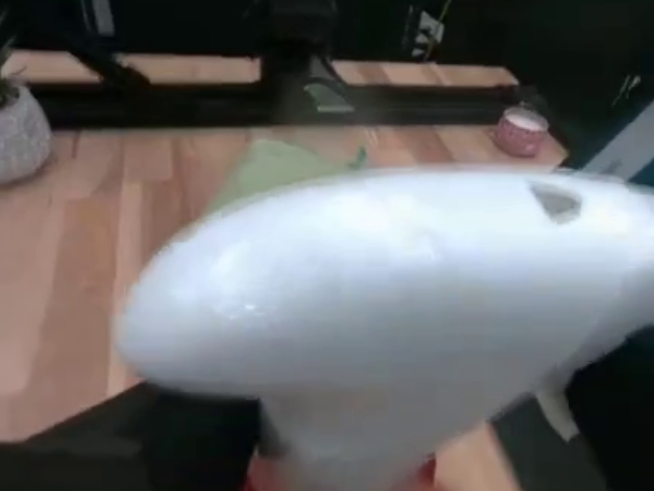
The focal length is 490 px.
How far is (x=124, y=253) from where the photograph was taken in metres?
0.40

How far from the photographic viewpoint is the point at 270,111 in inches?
22.40

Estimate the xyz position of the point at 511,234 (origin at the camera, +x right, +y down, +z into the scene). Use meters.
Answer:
(0.025, -0.002, 0.064)

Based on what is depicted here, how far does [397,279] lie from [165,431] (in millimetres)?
35

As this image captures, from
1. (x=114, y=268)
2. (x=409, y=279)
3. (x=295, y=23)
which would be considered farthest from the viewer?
(x=295, y=23)

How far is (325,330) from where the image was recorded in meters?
0.06

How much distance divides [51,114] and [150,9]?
0.74m

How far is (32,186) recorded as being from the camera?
44.8 cm

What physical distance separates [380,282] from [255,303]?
1.6 cm

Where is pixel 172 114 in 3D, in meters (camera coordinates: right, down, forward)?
(-0.164, -0.141, 0.540)

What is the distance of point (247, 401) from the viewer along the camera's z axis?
88mm

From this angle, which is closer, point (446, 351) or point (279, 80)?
point (446, 351)

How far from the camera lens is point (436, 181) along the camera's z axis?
0.226 feet

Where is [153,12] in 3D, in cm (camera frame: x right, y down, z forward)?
(-38.7, -52.3, 112.9)

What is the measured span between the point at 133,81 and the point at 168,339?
1.789 feet

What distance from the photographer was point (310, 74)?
1.790 ft

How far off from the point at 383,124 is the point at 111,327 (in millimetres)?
395

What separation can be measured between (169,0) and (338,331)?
1.24m

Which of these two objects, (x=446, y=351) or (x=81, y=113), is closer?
(x=446, y=351)

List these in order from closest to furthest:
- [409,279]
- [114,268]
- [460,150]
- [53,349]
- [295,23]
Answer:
[409,279]
[53,349]
[114,268]
[295,23]
[460,150]

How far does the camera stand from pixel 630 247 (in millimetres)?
66

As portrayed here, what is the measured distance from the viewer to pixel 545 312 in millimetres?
65

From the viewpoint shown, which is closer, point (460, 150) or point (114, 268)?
point (114, 268)
